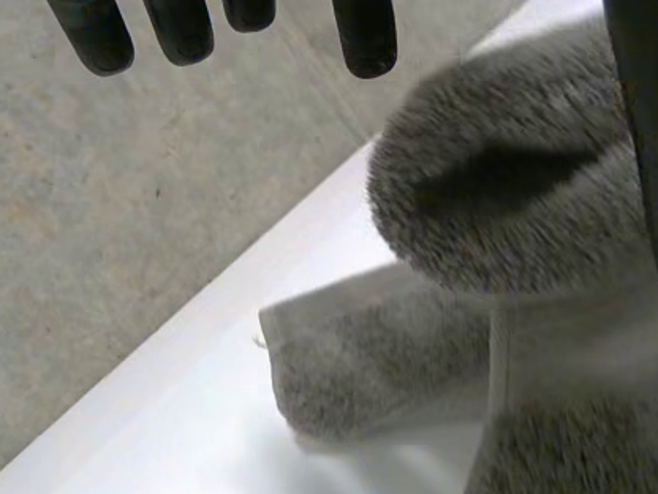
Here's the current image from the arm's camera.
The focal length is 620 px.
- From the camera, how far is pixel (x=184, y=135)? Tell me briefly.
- The depth is 601 millimetres.
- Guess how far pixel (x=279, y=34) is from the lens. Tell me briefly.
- Around 626 millimetres.
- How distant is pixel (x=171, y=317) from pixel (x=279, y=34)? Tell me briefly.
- Around 302 millimetres.
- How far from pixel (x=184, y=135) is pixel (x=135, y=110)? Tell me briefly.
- Just about 50 millimetres.
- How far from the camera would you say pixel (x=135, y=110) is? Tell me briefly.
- 582 millimetres, roughly.
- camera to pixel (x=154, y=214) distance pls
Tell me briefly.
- Close to 598 millimetres.
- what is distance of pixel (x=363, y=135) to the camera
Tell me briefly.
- 671 millimetres or so.
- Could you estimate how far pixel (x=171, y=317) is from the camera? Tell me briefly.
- It's about 610 millimetres away.
